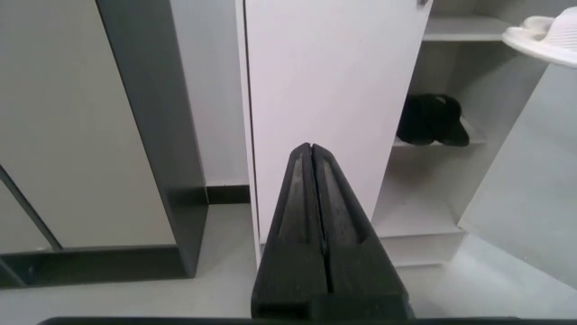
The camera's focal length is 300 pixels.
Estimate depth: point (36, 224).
about 59.5 cm
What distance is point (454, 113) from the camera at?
about 65.4 cm
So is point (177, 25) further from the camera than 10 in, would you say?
yes
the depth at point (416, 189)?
about 80.6 cm
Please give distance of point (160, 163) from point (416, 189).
about 64.1 cm
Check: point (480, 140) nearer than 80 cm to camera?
yes
